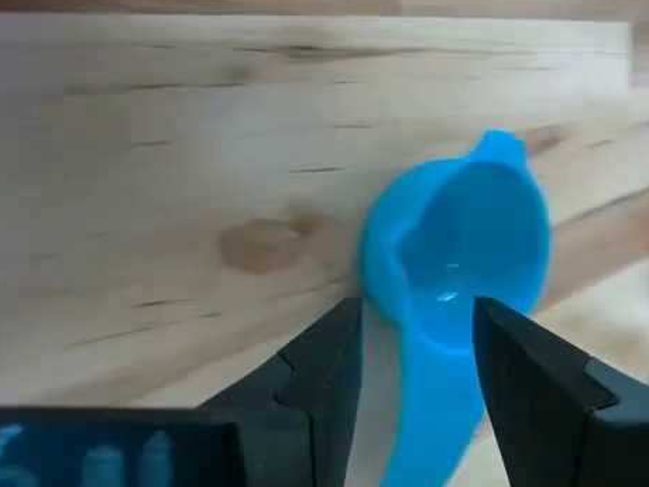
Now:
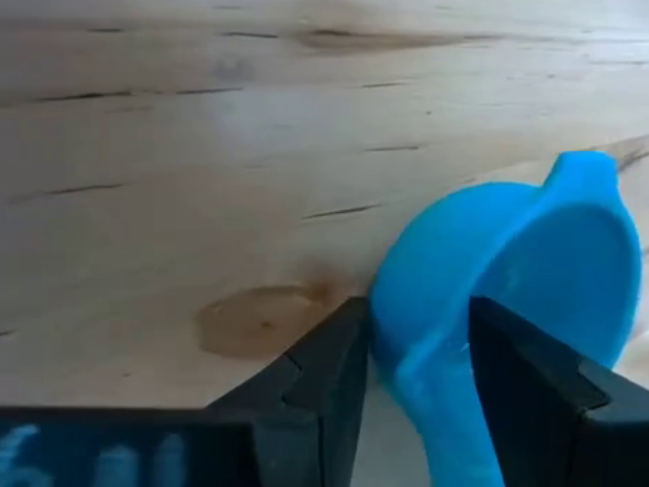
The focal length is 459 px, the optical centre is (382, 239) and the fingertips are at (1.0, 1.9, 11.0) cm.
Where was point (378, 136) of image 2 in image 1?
[342, 117]
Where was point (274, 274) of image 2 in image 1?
[269, 211]
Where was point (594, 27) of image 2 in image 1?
[504, 43]
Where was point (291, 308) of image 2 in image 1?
[285, 237]
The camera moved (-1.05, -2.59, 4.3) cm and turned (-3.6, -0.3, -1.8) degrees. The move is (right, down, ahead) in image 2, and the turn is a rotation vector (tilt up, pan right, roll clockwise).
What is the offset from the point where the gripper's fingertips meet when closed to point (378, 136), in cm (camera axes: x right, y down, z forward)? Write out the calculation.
Match in image 1: (342, 117)
Lens distortion: small
Without the rotation = (342, 117) rotated by (3.6, 0.3, 1.8) degrees = (348, 84)
Disparity in y = 84 − 136 = -52 px
Pixels from centre = 84 − 239 = -155 px
Depth = (focal length × move down − pixels from centre × move ahead) / disparity = (459 × (-2.59) − (-155) × 4.3) / (-52) = (-1188.81 − (-666.5)) / (-52) = -522.31 / (-52) = 10.0 cm
Right of the camera = (x − centre x) × depth / focal length = (378 − 382) × 10.0 / 459 = -0.1 cm
Down from the camera = (y − centre y) × depth / focal length = (136 − 239) × 10.0 / 459 = -2.2 cm
Offset = (right, down, depth) − fingertips = (-0.1, -2.2, 10.0) − (1.0, 1.9, 11.0) = (-1.1, -4.1, -1.0) cm
Between the fingers? no
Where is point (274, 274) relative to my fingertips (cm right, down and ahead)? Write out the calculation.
Match in image 1: (269, 211)
Lens distortion: small
Without the rotation = (269, 211) rotated by (3.6, 0.3, 1.8) degrees = (272, 178)
Disparity in y = 178 − 274 = -96 px
Pixels from centre = 178 − 239 = -61 px
Depth = (focal length × move down − pixels from centre × move ahead) / disparity = (459 × (-2.59) − (-61) × 4.3) / (-96) = (-1188.81 − (-262.3)) / (-96) = -926.51 / (-96) = 9.7 cm
Right of the camera = (x − centre x) × depth / focal length = (274 − 382) × 9.7 / 459 = -2.3 cm
Down from the camera = (y − centre y) × depth / focal length = (274 − 239) × 9.7 / 459 = 0.7 cm
Offset = (right, down, depth) − fingertips = (-2.3, 0.7, 9.7) − (1.0, 1.9, 11.0) = (-3.3, -1.2, -1.3) cm
Between the fingers? maybe
